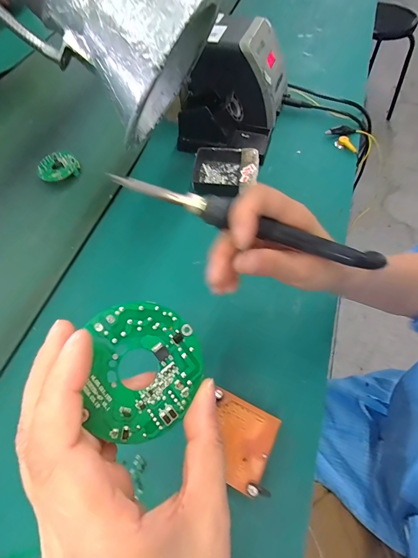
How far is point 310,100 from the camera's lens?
532 millimetres

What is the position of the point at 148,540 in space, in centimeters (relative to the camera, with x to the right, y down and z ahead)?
(-2.0, 8.7, 9.7)

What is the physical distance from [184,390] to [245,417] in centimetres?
16.9

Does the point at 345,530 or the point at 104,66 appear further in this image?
the point at 345,530

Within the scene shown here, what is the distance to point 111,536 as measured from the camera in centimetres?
9.0

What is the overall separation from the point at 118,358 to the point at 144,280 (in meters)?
0.215

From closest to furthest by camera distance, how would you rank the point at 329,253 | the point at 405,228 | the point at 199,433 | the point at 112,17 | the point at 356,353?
1. the point at 199,433
2. the point at 329,253
3. the point at 112,17
4. the point at 356,353
5. the point at 405,228

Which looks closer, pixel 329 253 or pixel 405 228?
pixel 329 253

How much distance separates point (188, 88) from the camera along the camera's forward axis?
0.518 meters

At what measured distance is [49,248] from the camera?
43.5cm

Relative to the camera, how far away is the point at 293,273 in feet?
0.690

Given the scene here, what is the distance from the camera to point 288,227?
0.205 meters

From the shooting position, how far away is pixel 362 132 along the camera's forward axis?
50.6cm

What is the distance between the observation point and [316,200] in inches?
21.01

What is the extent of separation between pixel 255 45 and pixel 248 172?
7.74 inches

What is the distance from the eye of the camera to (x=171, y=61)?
357 millimetres

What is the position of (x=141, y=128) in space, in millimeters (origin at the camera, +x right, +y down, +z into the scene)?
(-84, -189, 366)

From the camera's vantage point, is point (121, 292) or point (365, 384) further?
point (365, 384)

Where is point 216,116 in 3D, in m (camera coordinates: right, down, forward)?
(0.012, -0.250, 0.449)

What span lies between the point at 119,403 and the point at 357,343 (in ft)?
3.573

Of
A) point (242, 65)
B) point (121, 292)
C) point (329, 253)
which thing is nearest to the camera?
point (329, 253)

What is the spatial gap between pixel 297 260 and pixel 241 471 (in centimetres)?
20.3

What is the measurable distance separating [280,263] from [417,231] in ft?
4.361
